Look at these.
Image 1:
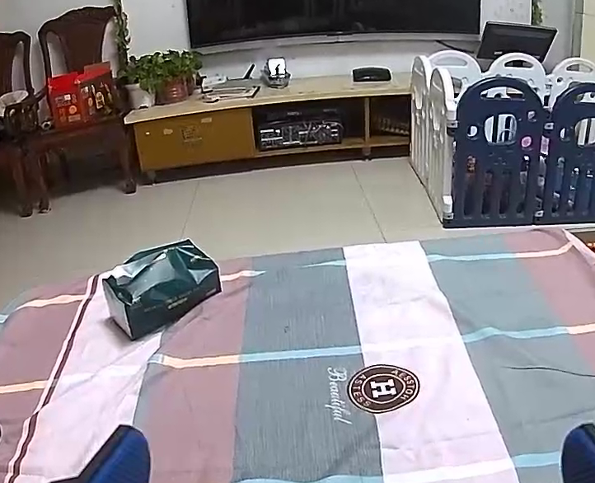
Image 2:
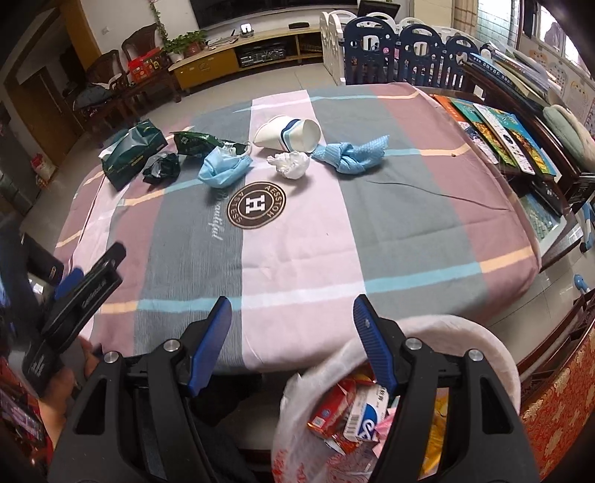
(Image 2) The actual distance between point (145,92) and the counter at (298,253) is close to 3.043 m.
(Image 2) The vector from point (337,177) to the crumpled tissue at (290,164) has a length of 0.067 m.
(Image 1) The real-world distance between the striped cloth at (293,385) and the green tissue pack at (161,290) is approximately 0.242 m.
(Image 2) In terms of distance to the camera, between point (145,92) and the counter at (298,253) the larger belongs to point (145,92).
